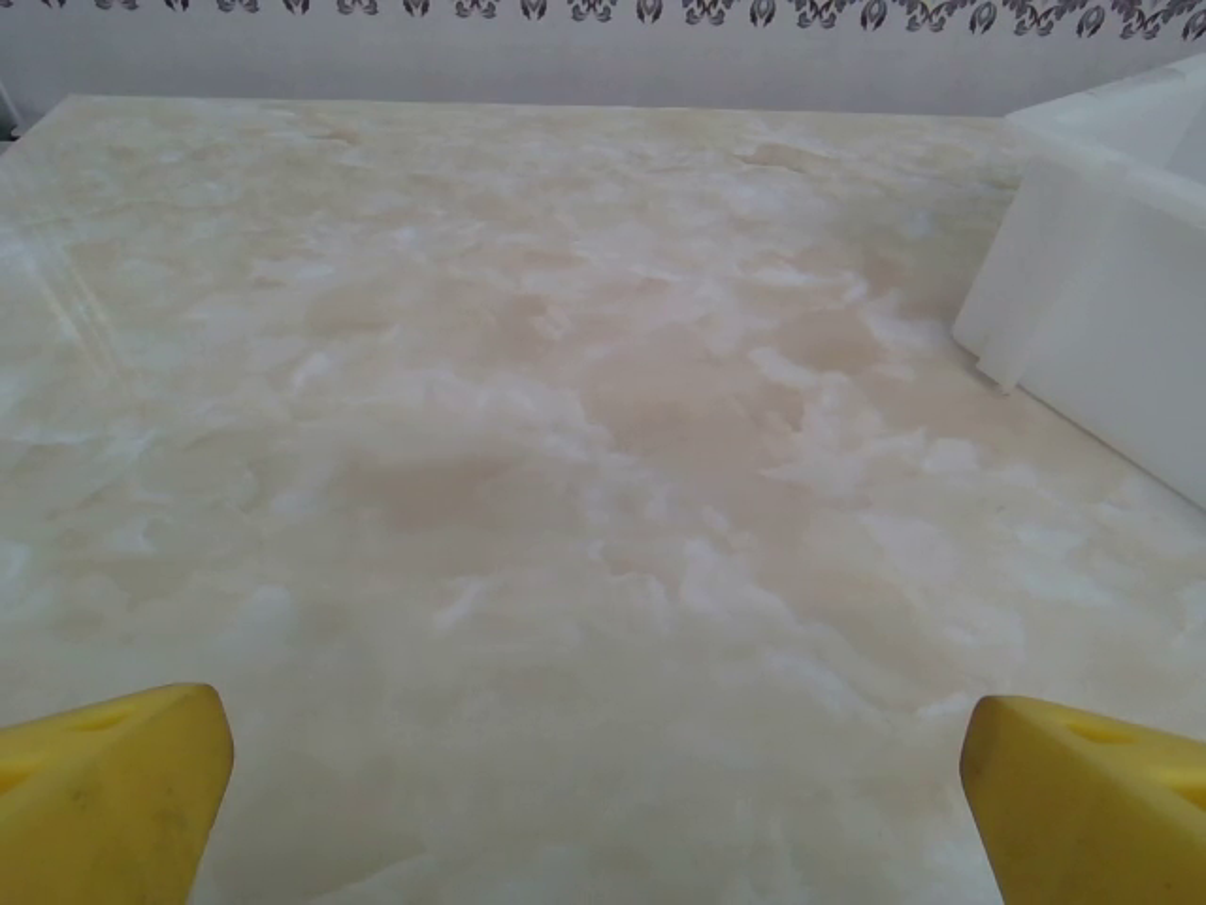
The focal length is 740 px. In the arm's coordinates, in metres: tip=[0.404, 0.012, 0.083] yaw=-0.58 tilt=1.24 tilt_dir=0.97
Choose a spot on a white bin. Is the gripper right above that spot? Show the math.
White bin: at (1082, 312)
Going straight down, the gripper lands at: (571, 891)
Gap right in the image ≈ 0.146 m
Gap up in the image ≈ 0.146 m
Image right, in the arm's axes = (cos(yaw), sin(yaw)) = (cos(-0.58), sin(-0.58)) = (0.836, -0.548)
Image up, in the arm's axes = (-sin(yaw), cos(yaw)) = (0.548, 0.836)
Move = gap right * image right + gap up * image up = 0.146 * (0.836, -0.548) + 0.146 * (0.548, 0.836) = (0.202, 0.042) m
Goal = tip + move = (0.404, 0.012) + (0.202, 0.042) = (0.606, 0.054) m
Distance to move = sqrt(0.202^2 + 0.042^2) = 0.206 m
Lined up (within 0.02 m)? 0.206 >= 0.02, so no
